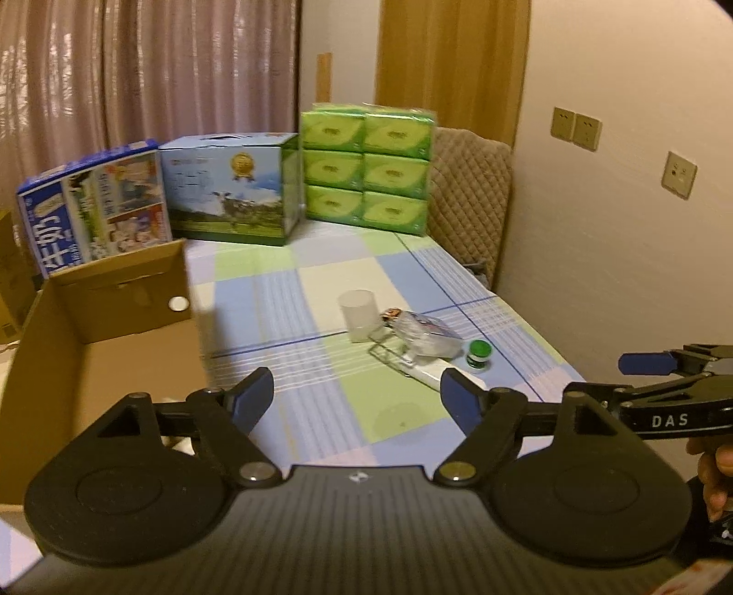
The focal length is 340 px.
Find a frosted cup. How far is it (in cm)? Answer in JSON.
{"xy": [357, 304], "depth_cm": 47.5}
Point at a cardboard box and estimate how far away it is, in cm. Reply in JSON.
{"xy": [103, 335], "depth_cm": 39.8}
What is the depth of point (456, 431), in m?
0.342
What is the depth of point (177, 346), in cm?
41.7
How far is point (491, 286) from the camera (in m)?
1.212
